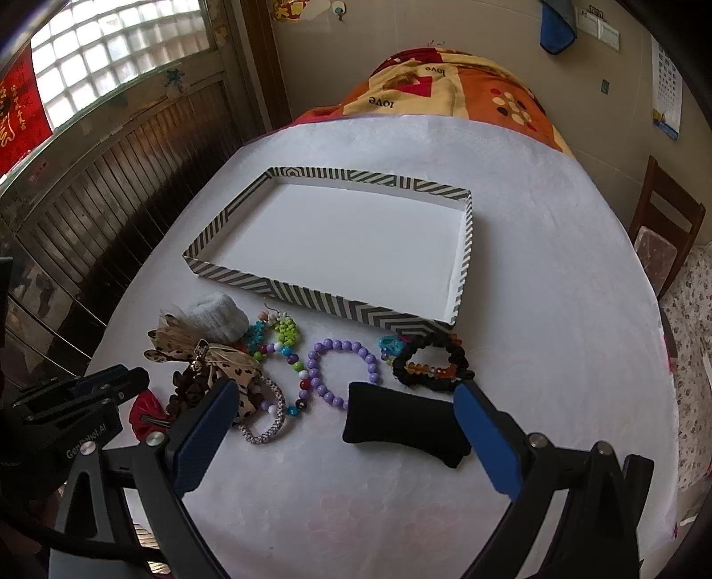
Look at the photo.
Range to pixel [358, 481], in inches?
About 8 in
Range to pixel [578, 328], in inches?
About 9 in
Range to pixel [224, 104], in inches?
About 21 in
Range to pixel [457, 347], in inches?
About 9 in
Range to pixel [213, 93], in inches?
About 19 in
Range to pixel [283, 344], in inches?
About 10 in
